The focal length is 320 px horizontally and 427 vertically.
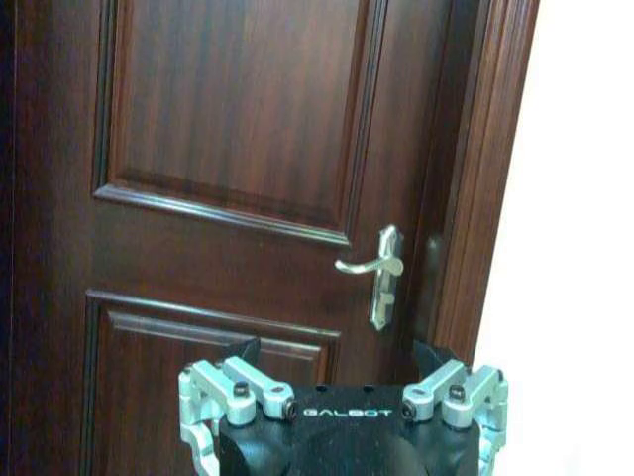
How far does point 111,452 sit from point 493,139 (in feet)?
2.33

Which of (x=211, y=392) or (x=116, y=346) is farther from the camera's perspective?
(x=116, y=346)

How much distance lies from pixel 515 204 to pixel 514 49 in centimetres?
16.1

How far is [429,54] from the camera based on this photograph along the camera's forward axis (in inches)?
20.72

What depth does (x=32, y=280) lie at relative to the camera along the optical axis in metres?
0.50

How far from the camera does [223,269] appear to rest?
530mm

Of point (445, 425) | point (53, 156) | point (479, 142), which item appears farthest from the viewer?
point (53, 156)

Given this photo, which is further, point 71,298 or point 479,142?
point 71,298

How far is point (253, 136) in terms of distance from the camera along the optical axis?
515 millimetres

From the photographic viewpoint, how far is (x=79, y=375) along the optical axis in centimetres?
52.7

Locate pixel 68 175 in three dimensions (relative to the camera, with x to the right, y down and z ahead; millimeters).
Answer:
(-389, -78, 493)

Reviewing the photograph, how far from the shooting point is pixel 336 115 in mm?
523

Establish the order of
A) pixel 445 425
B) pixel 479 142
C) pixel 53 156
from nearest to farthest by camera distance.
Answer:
pixel 445 425 < pixel 479 142 < pixel 53 156

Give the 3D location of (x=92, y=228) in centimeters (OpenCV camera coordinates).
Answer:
(-36.1, -1.6, 50.5)

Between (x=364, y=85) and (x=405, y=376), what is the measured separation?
364 mm

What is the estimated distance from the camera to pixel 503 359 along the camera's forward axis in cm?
49.7

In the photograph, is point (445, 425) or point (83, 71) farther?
point (83, 71)

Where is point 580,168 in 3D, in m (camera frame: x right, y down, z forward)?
(0.383, -0.083, 0.478)

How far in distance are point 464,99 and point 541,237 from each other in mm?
196

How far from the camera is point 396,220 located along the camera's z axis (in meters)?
0.55

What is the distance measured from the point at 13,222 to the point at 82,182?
0.11 meters

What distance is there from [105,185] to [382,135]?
17.51 inches

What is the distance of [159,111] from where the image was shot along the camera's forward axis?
498mm
